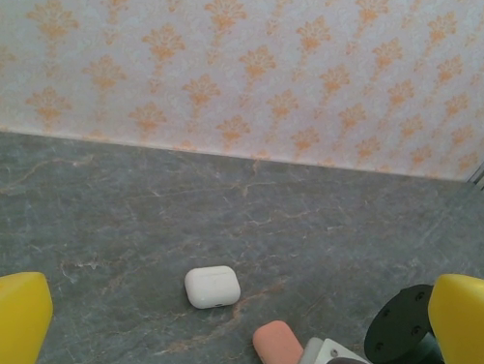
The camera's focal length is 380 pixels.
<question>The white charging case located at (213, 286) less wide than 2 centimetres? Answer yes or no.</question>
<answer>no</answer>
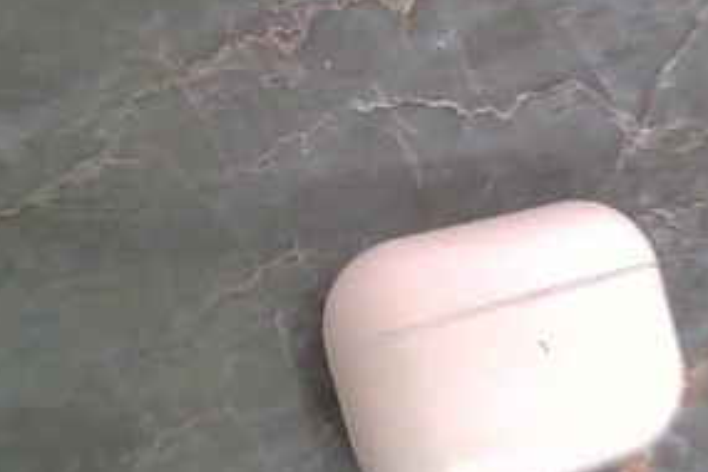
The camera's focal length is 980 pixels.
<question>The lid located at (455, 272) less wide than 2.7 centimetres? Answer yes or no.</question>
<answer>yes</answer>
